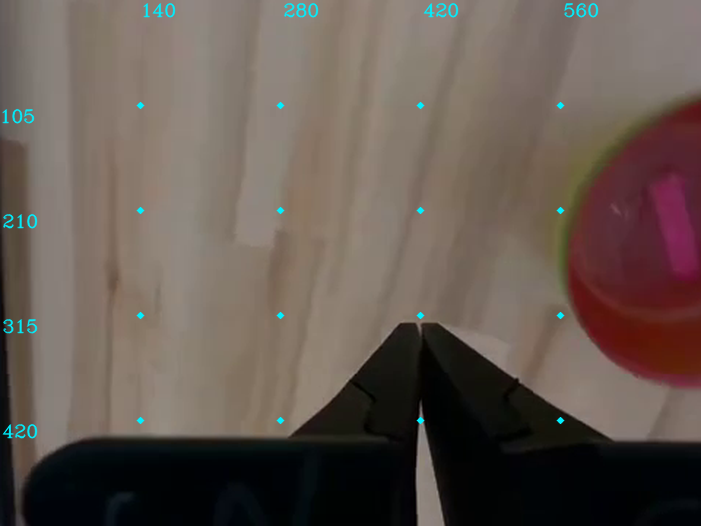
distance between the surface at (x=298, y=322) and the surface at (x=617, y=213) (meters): 0.174
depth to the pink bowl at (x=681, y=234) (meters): 0.217
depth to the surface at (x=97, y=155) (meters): 0.258
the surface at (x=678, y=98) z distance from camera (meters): 0.203
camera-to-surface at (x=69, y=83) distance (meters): 0.249
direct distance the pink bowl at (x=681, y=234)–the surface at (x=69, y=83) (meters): 0.314
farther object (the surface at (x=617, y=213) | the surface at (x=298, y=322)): surface at (x=298, y=322)
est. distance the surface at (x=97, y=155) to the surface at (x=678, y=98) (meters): 0.287
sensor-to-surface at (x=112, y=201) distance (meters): 0.264
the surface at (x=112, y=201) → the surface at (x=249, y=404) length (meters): 0.138
